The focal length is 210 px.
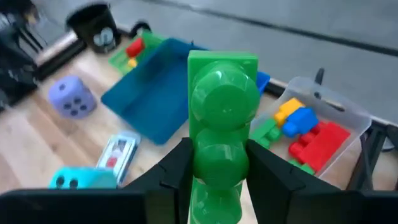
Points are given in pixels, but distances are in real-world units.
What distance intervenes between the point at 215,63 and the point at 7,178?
2.038 ft

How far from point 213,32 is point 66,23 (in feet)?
5.678

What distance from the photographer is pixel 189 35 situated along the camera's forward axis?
2211 millimetres

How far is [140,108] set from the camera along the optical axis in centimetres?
52.4

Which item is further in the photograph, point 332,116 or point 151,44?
point 151,44

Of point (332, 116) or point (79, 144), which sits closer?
point (332, 116)

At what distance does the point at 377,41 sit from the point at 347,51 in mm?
254

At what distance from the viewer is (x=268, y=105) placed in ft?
1.489

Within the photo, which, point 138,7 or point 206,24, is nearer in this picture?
point 206,24

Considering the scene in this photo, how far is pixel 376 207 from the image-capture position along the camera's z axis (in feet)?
0.114

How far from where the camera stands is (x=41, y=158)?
0.492 m

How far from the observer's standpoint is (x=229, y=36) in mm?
2072

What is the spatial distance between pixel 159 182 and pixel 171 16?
276.6 cm

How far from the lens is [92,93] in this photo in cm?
59.6

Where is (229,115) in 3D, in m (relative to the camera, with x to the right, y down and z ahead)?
(0.013, 0.001, 0.085)

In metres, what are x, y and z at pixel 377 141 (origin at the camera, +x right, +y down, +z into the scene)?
(0.309, 0.051, 0.350)

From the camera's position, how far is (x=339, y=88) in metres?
1.449
